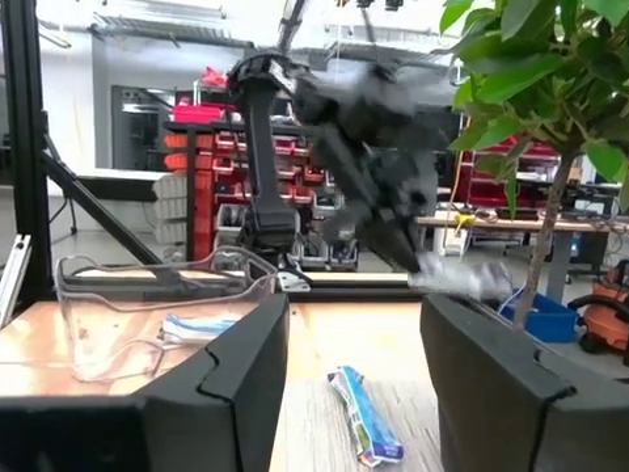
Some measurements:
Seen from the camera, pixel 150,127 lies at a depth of 457 centimeters.
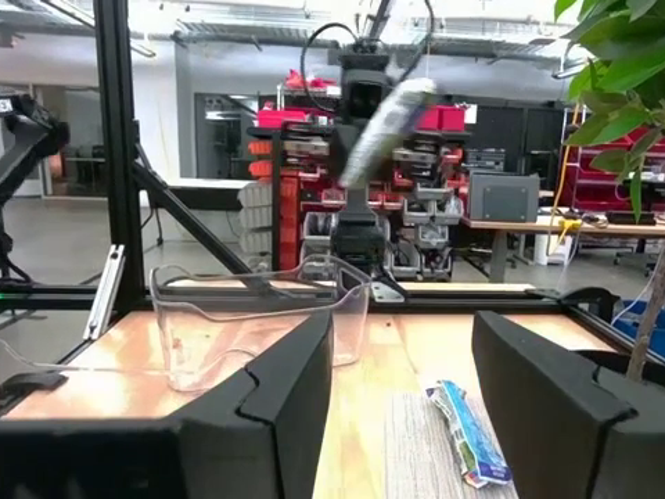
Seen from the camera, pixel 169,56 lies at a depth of 465 centimeters.
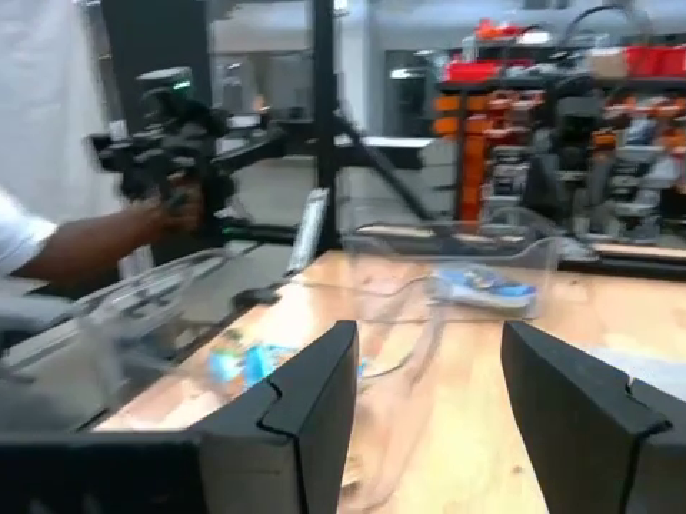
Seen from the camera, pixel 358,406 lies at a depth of 39 centimeters.
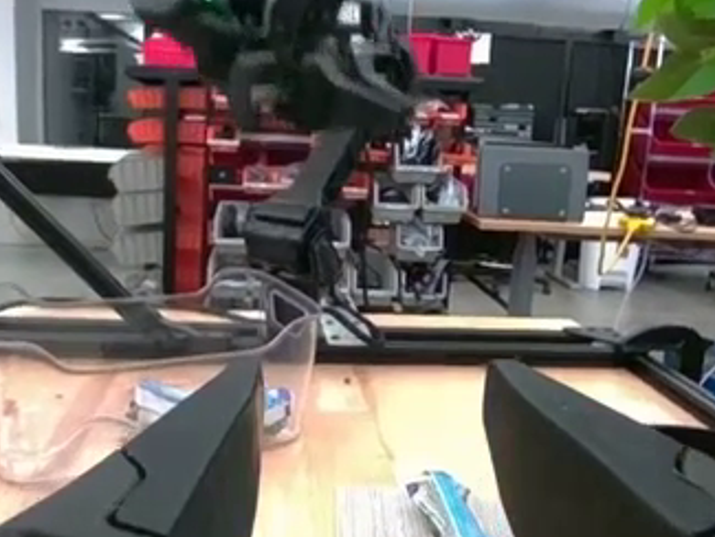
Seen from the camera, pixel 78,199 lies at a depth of 339 centimeters.
